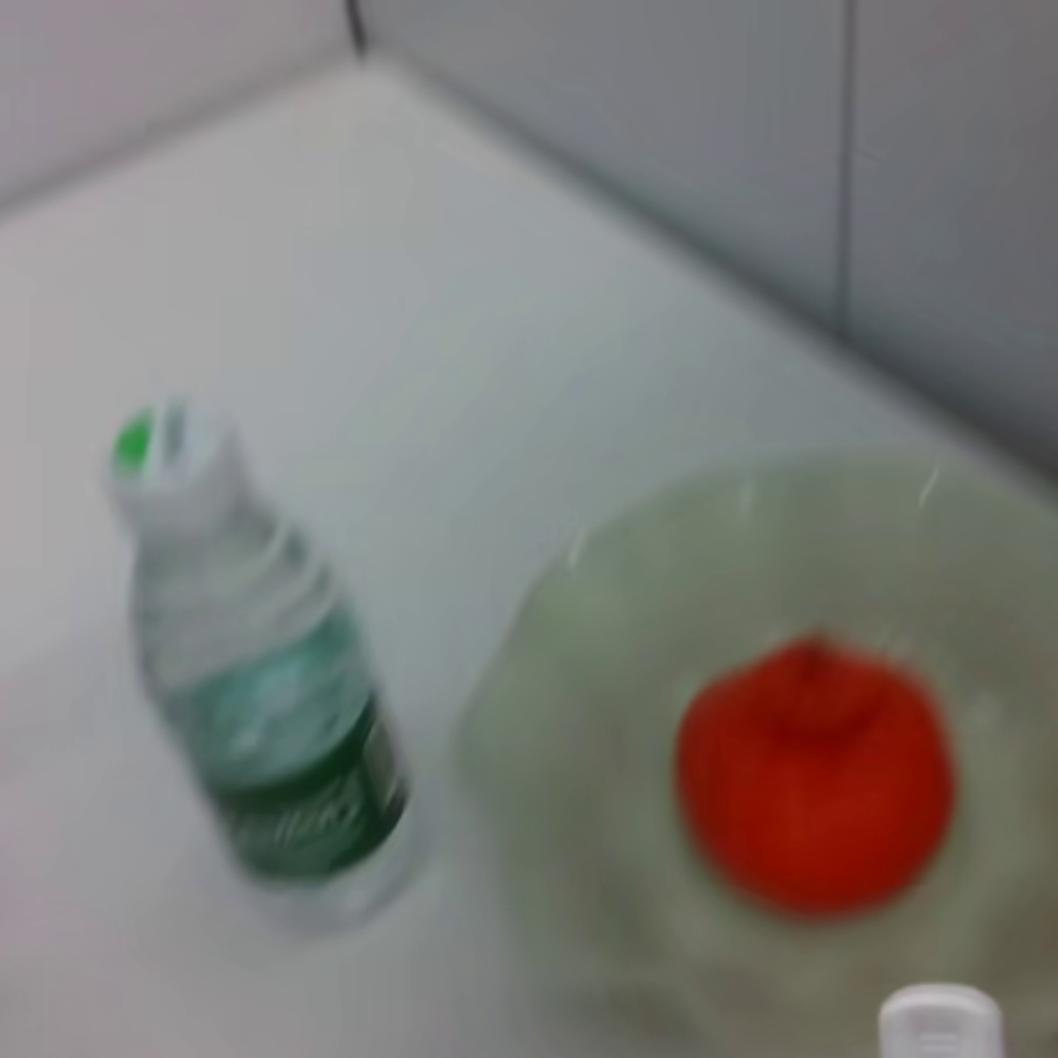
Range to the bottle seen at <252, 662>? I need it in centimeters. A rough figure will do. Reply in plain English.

The z-distance from the camera to the bottle seen at <252, 662> is 36cm.

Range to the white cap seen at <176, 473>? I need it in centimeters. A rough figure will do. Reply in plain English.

The z-distance from the camera to the white cap seen at <176, 473> is 33cm.

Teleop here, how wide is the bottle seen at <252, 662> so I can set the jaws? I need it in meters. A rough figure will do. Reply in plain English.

The physical width of the bottle seen at <252, 662> comes out to 0.06m.

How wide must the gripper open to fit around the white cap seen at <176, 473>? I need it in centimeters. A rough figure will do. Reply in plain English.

From the image, the width of the white cap seen at <176, 473> is estimated at 3cm.

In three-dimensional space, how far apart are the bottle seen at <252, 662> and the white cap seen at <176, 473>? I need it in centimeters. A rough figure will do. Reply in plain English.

The direct distance between the bottle seen at <252, 662> and the white cap seen at <176, 473> works out to 6cm.

